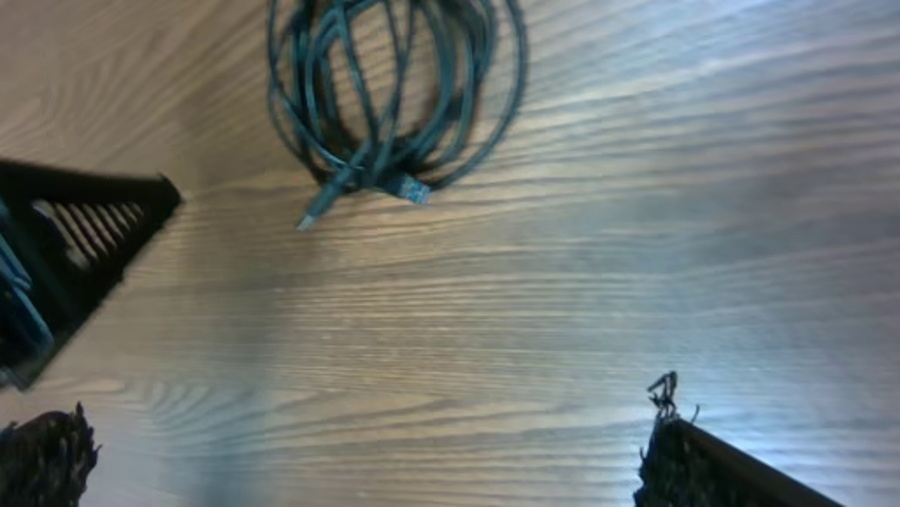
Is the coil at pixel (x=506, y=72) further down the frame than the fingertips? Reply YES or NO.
NO.
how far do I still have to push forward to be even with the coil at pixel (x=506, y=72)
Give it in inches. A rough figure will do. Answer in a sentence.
Along the gripper's pointing direction, the coil at pixel (x=506, y=72) lies ahead of the fingertips by 9 inches.
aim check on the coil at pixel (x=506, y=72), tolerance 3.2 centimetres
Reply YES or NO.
NO.
